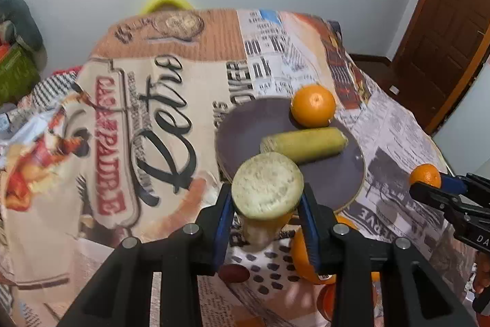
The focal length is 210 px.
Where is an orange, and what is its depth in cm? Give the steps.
Location: (313, 103)
Opposite edges: (291, 106), (335, 106)
Apparent size = 335 - 291 = 44 px
True size ~ 6.4 cm
Depth = focal length * true size / apparent size = 210 * 6.4 / 44 = 30.5 cm
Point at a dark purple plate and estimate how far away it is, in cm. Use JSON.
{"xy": [336, 179], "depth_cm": 24.8}
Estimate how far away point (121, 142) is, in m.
0.23
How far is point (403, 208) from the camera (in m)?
0.24
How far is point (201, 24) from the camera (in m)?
0.44
